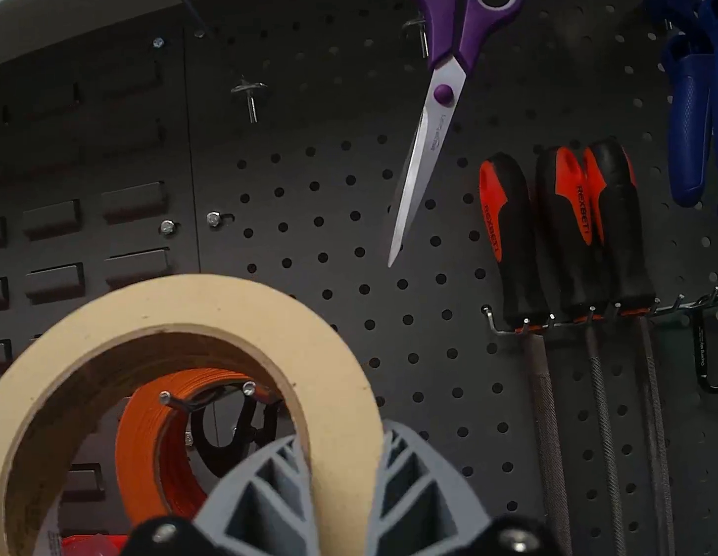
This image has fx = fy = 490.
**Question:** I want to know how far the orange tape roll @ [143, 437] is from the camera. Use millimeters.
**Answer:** 195 mm.

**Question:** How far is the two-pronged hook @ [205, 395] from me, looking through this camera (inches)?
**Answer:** 7.9 in.

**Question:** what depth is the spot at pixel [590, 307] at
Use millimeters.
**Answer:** 267 mm.

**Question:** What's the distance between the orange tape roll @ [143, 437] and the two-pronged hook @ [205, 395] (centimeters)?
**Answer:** 3.2 cm.

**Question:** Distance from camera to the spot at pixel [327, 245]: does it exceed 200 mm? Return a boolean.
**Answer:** True

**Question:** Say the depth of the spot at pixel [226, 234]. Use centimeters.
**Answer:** 33.6 cm.

